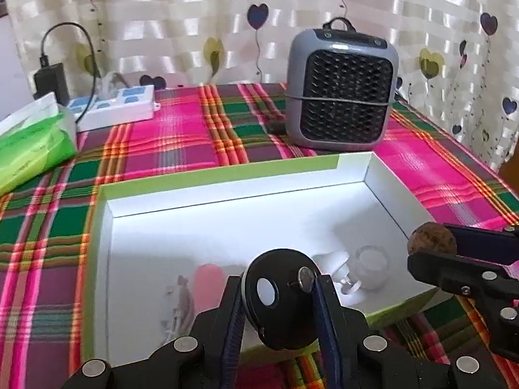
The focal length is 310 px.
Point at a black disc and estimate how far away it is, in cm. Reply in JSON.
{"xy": [284, 302], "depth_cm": 11.0}
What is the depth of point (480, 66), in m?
0.659
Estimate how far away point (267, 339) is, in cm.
10.4
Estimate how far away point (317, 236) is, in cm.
23.8
